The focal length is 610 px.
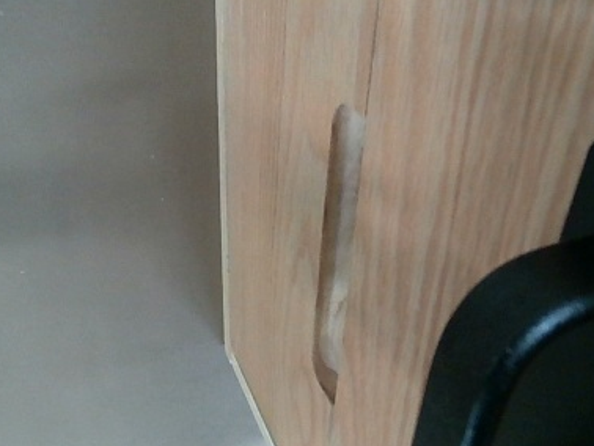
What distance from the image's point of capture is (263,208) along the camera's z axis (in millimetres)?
297

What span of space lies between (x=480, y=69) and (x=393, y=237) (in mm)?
61

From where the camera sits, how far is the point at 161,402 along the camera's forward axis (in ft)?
1.406

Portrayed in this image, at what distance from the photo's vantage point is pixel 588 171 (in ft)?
0.357

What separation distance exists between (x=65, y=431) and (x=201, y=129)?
0.760 ft

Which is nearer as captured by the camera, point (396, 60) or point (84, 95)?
point (396, 60)

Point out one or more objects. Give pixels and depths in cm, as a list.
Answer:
- black handle (535,401): 12.7 cm
- top drawer (535,73): 12.3 cm

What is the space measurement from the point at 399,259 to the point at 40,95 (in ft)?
0.697

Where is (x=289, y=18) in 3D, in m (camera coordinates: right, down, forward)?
(-0.003, -0.076, 0.232)

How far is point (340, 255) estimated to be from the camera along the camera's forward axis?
0.221 metres

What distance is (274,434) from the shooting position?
341 mm

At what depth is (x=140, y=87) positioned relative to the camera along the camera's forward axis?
32.2 centimetres

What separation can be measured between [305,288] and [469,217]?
0.119 m

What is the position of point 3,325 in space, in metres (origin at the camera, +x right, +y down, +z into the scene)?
(-0.173, 0.061, 0.353)

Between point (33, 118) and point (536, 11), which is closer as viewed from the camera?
point (536, 11)

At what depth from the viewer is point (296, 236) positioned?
10.23 inches

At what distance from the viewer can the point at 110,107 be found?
0.320 m

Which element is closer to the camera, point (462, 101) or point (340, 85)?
point (462, 101)
